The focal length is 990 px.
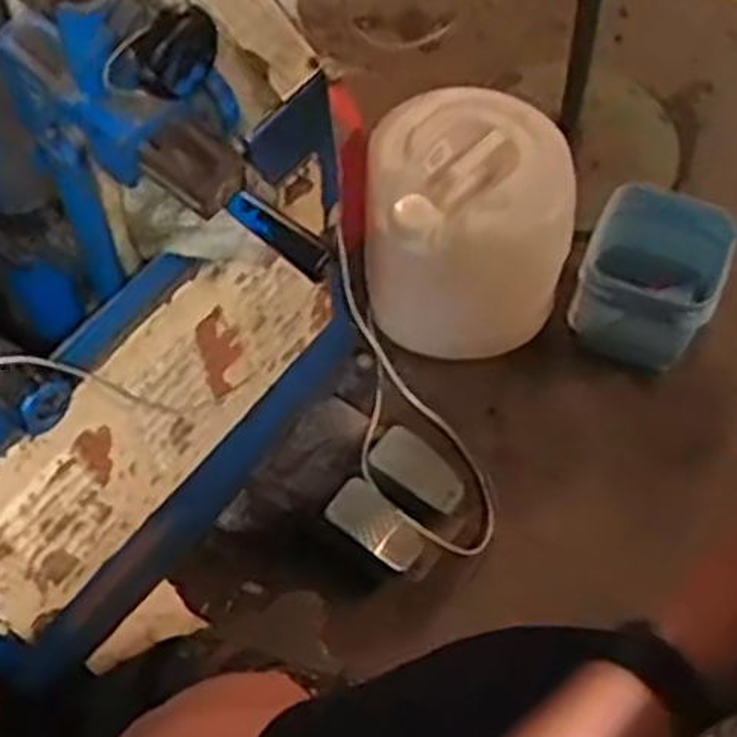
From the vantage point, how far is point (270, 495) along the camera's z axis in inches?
57.62

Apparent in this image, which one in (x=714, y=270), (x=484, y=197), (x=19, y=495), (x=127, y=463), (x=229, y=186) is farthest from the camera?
(x=714, y=270)

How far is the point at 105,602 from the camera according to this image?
4.372 ft

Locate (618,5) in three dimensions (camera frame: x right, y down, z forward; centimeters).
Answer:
(52.8, -76.1, 210.5)

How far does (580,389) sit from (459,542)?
0.345m

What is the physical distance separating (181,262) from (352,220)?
1.646ft

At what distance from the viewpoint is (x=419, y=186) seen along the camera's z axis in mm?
1448

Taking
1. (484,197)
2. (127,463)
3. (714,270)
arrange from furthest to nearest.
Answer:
1. (714,270)
2. (484,197)
3. (127,463)

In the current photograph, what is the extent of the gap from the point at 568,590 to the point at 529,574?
63 mm

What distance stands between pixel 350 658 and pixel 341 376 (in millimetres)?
458

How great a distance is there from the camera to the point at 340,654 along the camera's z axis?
49.19 inches

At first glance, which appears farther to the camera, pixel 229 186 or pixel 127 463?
pixel 127 463

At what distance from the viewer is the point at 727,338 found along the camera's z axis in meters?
1.673

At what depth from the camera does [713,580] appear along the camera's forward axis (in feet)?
4.846

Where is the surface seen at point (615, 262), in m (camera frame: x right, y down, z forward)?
(0.379, -0.162, 1.505)

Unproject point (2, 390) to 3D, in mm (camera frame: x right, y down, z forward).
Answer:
(-324, 20, 891)

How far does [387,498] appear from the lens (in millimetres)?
1398

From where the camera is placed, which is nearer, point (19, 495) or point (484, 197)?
point (19, 495)

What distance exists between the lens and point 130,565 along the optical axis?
135.7 cm

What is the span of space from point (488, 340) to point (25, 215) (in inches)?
32.78

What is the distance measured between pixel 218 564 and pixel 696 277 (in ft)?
2.967

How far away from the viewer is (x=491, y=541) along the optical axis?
1.450 m

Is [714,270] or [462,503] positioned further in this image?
[714,270]
